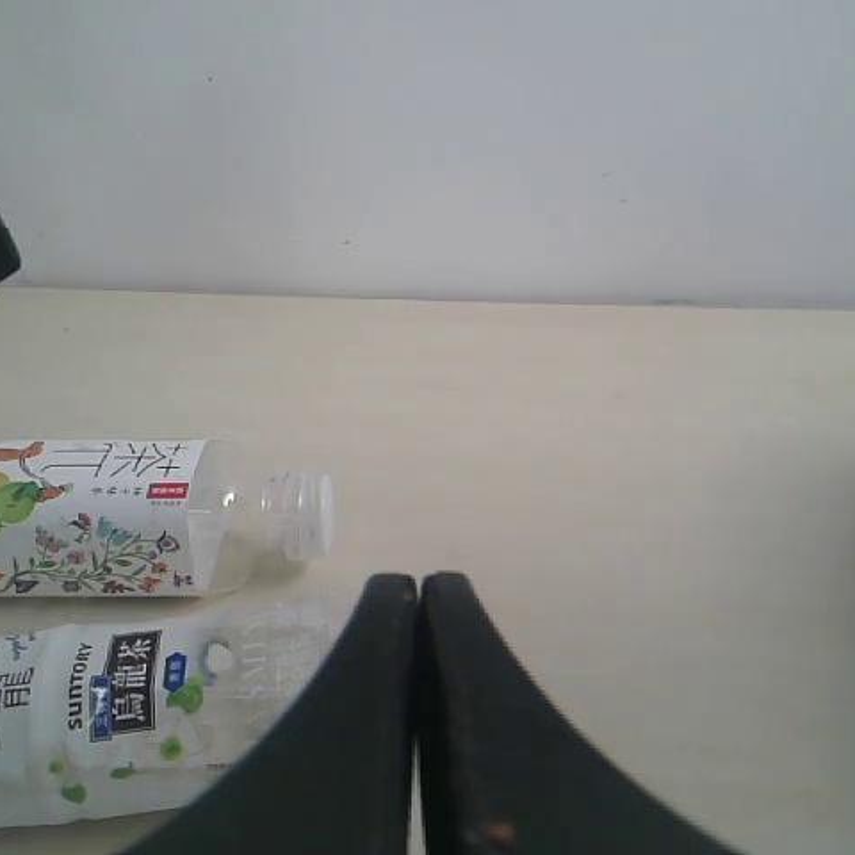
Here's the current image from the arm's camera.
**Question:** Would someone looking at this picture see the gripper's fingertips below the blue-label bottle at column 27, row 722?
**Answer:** No.

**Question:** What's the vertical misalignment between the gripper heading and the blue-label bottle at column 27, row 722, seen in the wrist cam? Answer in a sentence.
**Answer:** In the wrist camera image, the vertical offset of the blue-label bottle at column 27, row 722 from the gripper's pointing line is 120 millimeters down.

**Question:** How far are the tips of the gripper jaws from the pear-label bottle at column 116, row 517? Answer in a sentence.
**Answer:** The separation between the fingertips and the pear-label bottle at column 116, row 517 measures 281 millimeters.

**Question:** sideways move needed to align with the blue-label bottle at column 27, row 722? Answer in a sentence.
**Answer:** Measured left/right from the fingertips, the blue-label bottle at column 27, row 722 sits 118 millimeters left.

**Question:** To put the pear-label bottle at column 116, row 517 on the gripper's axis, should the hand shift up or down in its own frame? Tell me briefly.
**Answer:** It's down in the gripper's frame.

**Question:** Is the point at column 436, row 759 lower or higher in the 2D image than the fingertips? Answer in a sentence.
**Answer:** In the 2D image, the point at column 436, row 759 appears lower than the fingertips.

